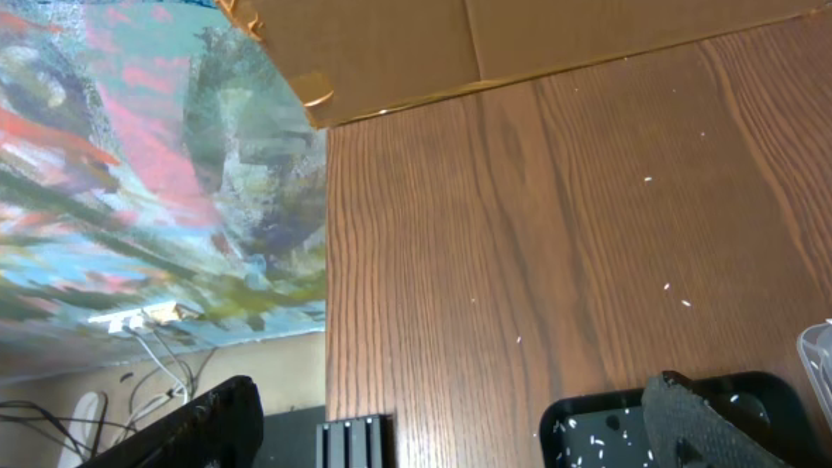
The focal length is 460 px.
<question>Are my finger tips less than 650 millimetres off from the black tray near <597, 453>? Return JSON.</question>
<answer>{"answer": true}</answer>
